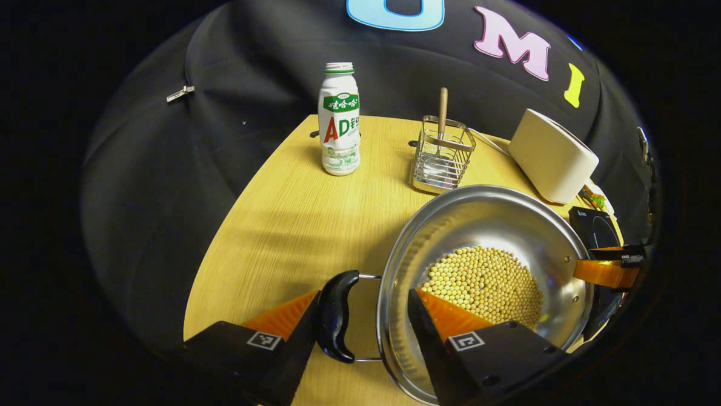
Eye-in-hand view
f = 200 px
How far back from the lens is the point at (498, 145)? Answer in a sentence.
Looking through the camera, the point at (498, 145) is about 0.444m away.
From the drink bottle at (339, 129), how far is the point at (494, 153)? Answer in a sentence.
Between the drink bottle at (339, 129) and the point at (494, 153), the distance is 0.419m.
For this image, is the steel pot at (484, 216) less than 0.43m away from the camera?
Yes.
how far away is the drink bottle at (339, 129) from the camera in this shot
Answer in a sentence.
The camera is separated from the drink bottle at (339, 129) by 0.240m.
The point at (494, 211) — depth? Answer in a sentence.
The camera sees the point at (494, 211) at a depth of 0.191m.
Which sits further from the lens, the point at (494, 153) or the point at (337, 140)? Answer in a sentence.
Checking the point at (337, 140) against the point at (494, 153), the farther from the camera turns out to be the point at (494, 153).
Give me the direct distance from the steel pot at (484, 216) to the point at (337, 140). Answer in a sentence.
As the crow flies, the steel pot at (484, 216) to the point at (337, 140) is 0.218m.
